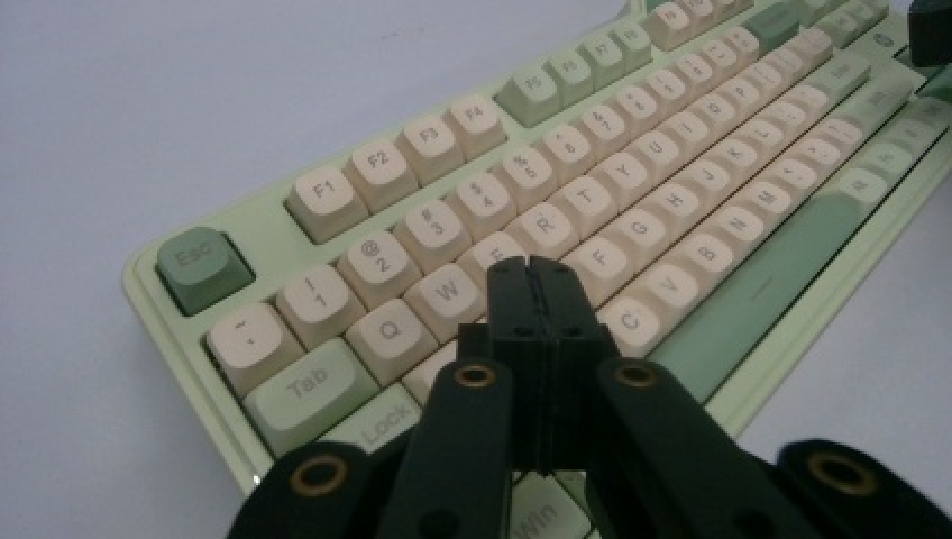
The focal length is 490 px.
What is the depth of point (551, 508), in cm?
10.5
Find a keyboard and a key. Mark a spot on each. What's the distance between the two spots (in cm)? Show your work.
Keyboard: pixel (706, 156), depth ≈ 17.7 cm
Key: pixel (319, 389), depth ≈ 11.4 cm
Gap across the image ≈ 13.9 cm
Depth gap = 17.7 - 11.4 = 6.3 cm
Distance = √(gap across the image² + depth gap²) = √(13.9² + 6.3²) = 15.3 cm
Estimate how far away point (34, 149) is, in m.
0.191
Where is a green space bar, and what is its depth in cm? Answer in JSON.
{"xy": [706, 346], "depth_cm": 13.3}
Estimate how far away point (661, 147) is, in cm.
17.2
